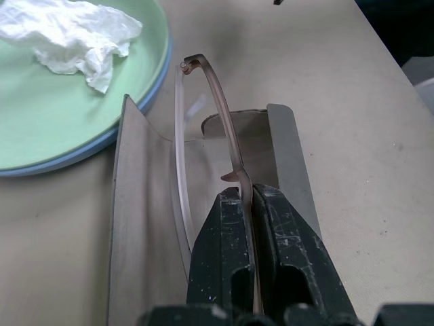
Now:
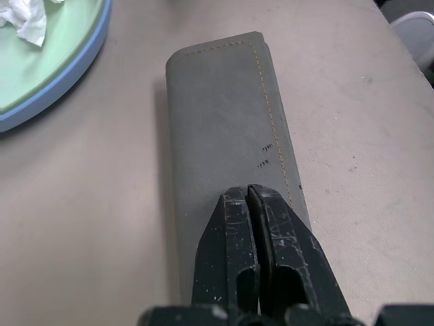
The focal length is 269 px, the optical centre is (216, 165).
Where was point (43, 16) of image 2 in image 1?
[110, 69]
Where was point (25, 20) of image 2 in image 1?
[95, 71]
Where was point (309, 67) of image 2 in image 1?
[343, 131]
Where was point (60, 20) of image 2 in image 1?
[122, 71]
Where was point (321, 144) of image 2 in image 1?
[353, 205]
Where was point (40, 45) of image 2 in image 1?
[104, 92]
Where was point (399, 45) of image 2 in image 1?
[429, 117]
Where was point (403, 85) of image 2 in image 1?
out of view
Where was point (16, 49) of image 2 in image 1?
[83, 93]
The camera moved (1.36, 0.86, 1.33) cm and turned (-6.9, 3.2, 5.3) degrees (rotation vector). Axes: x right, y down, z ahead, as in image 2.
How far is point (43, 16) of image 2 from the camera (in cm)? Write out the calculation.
In image 1: (110, 69)
Lens distortion: small
Corrected for the turn = (110, 69) rotated by (6.9, -3.2, -5.3) degrees = (75, 40)
Disparity in x = 75 - 43 = 32 px
Pixels from centre = 75 - 216 = -141 px
Depth = (focal length * move right - pixels from centre * move ahead) / disparity = (269 * 1.36 - (-141) * 1.33) / 32 = (365.84 - (-187.53)) / 32 = 553.37 / 32 = 17.3 cm
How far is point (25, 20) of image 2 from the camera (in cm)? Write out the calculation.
In image 1: (95, 71)
Lens distortion: small
Corrected for the turn = (95, 71) rotated by (6.9, -3.2, -5.3) degrees = (59, 43)
Disparity in x = 59 - 25 = 34 px
Pixels from centre = 59 - 216 = -157 px
Depth = (focal length * move right - pixels from centre * move ahead) / disparity = (269 * 1.36 - (-157) * 1.33) / 34 = (365.84 - (-208.81)) / 34 = 574.65 / 34 = 16.9 cm
